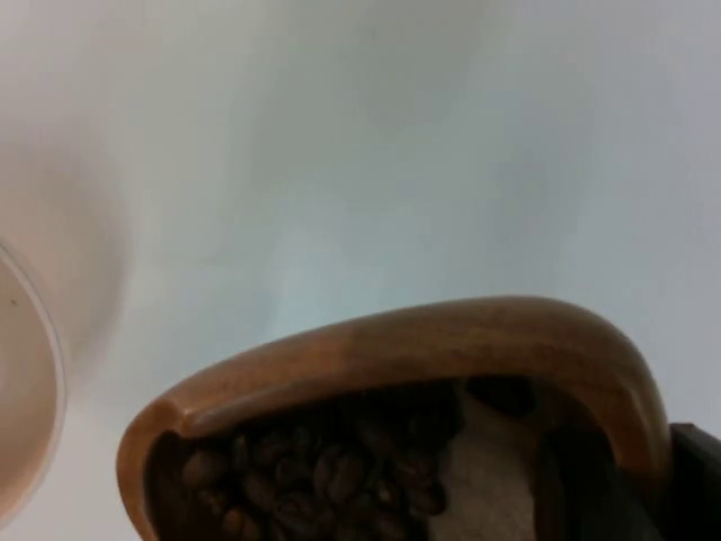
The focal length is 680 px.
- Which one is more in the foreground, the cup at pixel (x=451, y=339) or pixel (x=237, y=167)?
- The cup at pixel (x=451, y=339)
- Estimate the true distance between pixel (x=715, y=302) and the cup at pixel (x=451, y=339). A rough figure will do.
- 11 in
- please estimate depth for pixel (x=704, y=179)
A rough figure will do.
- 13 in
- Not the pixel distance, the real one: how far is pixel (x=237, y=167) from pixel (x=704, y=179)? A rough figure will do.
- 9 in
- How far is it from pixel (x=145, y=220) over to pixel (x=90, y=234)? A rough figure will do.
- 1 in
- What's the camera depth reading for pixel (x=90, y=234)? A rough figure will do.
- 13 in
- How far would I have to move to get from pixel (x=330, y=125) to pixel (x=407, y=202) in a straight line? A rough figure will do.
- 2 in
